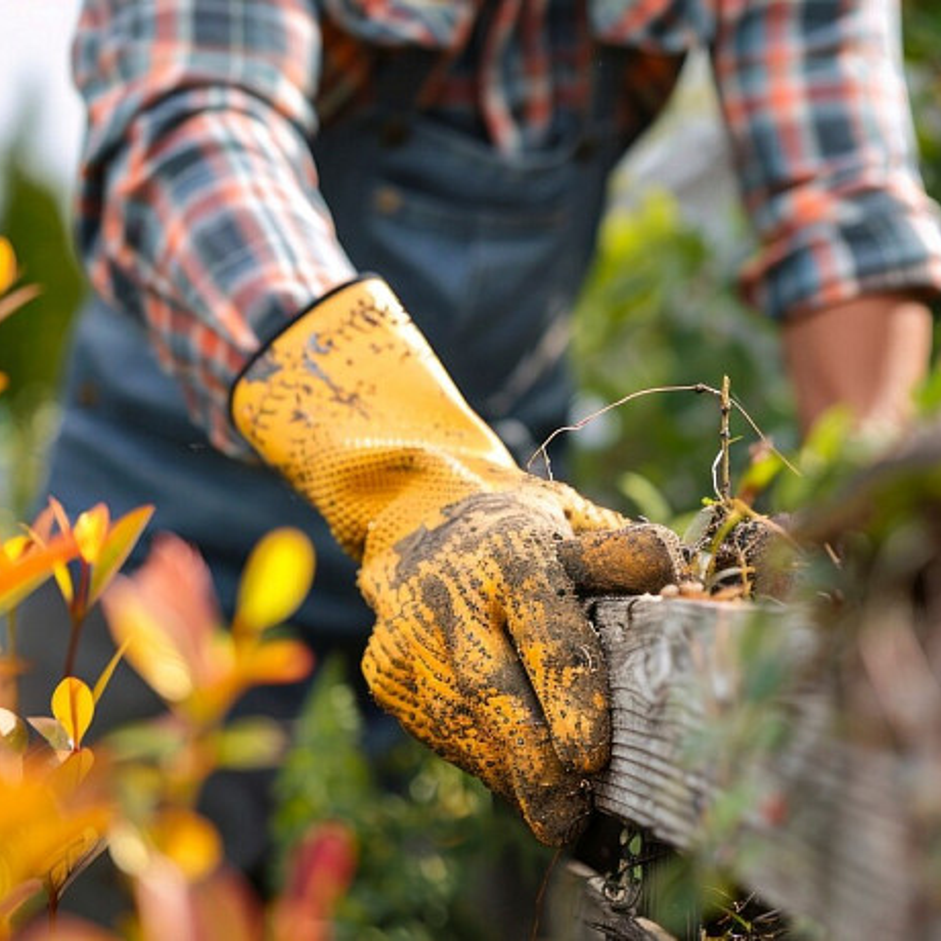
line length the yellow rubber glove seen at (442, 553) to the orange autumn leaf seen at (3, 590) (centimeters): 32.4
measured depth of the spot at pixel (434, 657) (centimeters): 93.9
range the spot at pixel (862, 203) to the spot at pixel (434, 657) (centimeters): 60.3
3D dist the spot at pixel (336, 322) to the spot at pixel (923, 796) (centimeters): 51.8
the yellow rubber glove seen at (442, 553) behind the spot at pixel (923, 796) (depth) (centimeters): 30.7
